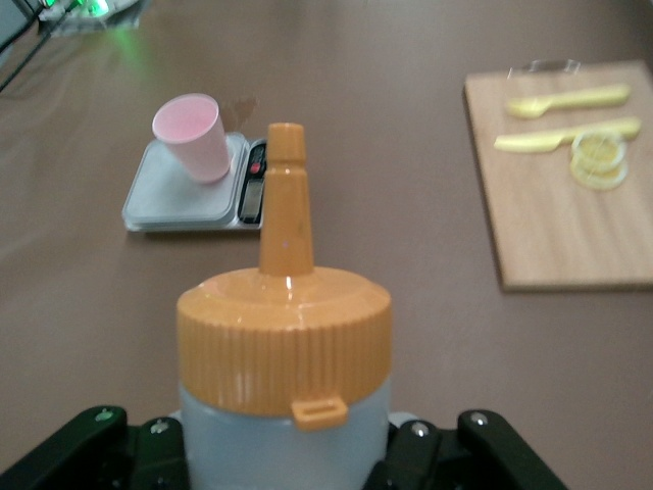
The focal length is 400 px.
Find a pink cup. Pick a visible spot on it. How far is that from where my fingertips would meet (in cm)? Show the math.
Where the fingertips would meet: at (303, 390), depth ≈ 16.4 cm
Pink cup: at (187, 125), depth ≈ 47.4 cm
Forward = object depth − fingertip depth = 47.4 − 16.4 = 31.0 cm
Right of the fingertips ≈ -16.0 cm
Down from the fingertips ≈ -20.6 cm
Straight-line distance = √(forward² + right² + down²) = √(31.0² + (-16.0)² + (-20.6)²) = 40.5 cm
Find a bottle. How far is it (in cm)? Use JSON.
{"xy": [284, 339], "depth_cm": 7.6}
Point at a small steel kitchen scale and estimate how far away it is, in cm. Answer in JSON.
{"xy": [166, 201], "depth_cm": 49.7}
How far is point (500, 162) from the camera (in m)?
0.493
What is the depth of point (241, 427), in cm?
8.1
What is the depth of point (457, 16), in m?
0.682
